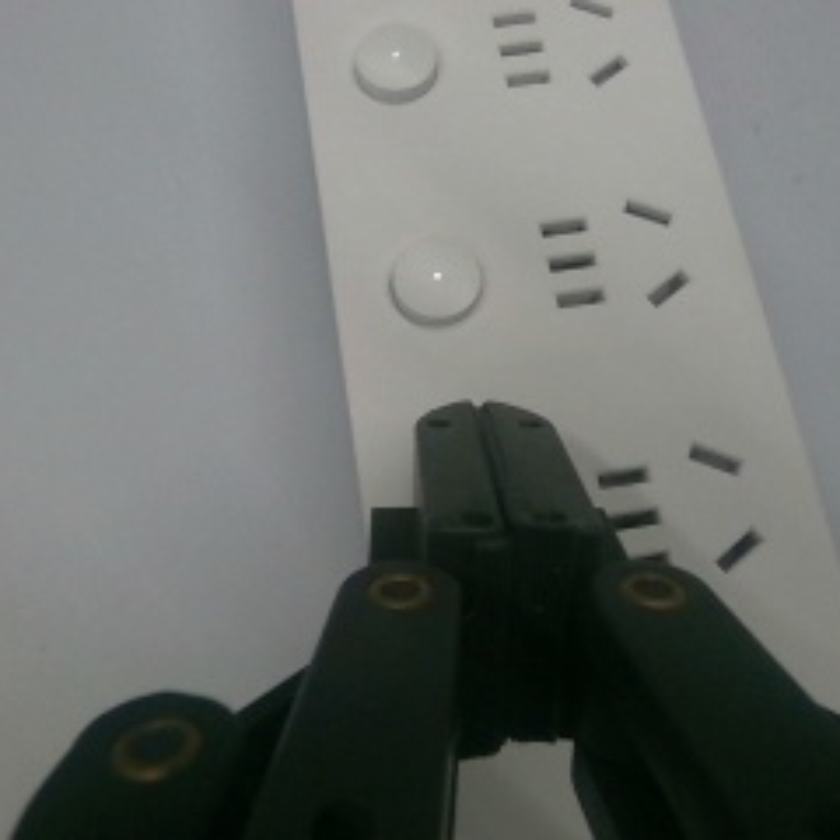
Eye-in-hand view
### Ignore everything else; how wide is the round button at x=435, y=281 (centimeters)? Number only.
1.4

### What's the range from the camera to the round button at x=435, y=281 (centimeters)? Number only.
11.8

